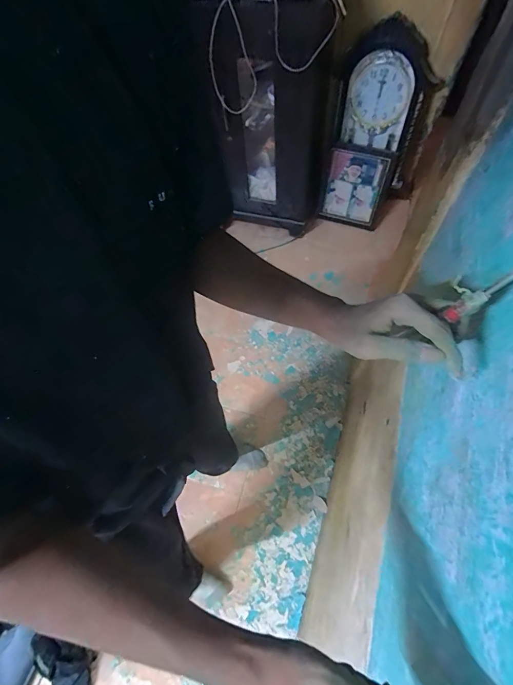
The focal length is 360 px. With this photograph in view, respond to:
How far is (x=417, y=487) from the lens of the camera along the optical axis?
429mm

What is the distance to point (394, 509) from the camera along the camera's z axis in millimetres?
498

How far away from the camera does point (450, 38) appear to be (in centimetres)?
112.0

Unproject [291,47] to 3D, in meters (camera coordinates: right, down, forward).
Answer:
(0.102, -0.859, 1.038)

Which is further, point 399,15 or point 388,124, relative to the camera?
point 388,124

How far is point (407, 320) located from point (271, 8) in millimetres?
1087

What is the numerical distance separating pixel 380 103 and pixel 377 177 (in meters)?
0.30

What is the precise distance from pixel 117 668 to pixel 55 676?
173 mm

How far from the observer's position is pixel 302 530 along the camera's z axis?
1255mm

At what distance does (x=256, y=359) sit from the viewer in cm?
154.0

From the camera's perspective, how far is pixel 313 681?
0.25m

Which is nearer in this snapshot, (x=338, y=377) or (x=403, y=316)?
(x=403, y=316)

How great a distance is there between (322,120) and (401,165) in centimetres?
40.6

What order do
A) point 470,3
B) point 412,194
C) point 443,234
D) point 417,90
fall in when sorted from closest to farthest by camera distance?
point 443,234, point 470,3, point 417,90, point 412,194

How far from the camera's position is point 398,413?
1.929 feet

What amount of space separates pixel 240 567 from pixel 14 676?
78.0cm

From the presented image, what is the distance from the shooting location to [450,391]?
0.40 m

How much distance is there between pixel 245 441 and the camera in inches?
54.42

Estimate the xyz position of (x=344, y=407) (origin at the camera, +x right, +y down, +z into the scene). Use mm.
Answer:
(352, 258, 1416)

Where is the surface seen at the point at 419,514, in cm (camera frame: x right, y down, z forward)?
(18.8, 19.7, 40.9)

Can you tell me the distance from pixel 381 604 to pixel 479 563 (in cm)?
26.2

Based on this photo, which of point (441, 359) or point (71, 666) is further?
point (71, 666)

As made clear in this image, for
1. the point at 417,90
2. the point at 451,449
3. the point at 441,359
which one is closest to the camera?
the point at 441,359
